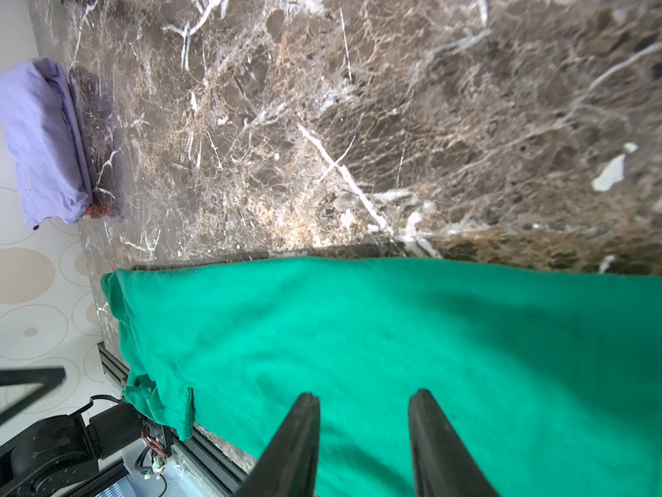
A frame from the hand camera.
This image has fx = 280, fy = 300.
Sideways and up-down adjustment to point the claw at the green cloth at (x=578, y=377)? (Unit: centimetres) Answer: right by 7.8, up by 0.3
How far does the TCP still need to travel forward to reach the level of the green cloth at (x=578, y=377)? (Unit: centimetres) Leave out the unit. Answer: 0.9
